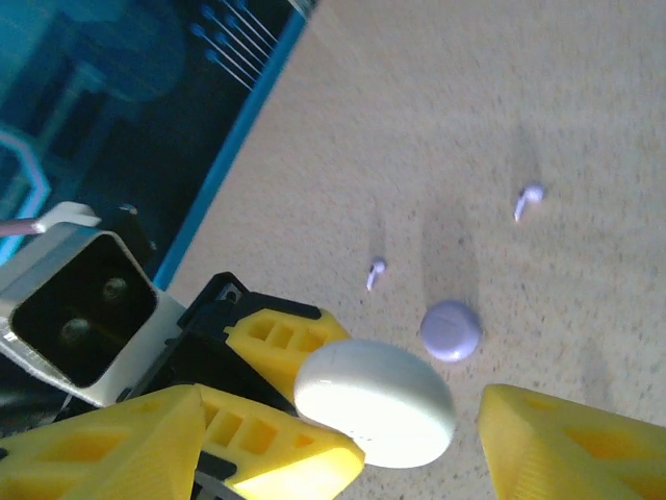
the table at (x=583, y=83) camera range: 36 centimeters
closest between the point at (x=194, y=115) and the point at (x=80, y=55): the point at (x=80, y=55)
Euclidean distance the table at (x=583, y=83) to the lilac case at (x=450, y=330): 25 centimeters
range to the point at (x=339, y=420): 12 centimeters
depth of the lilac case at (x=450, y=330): 33 centimeters
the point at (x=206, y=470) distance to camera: 12 centimeters
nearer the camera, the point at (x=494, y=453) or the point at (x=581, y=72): the point at (x=494, y=453)
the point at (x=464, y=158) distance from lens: 41 centimeters
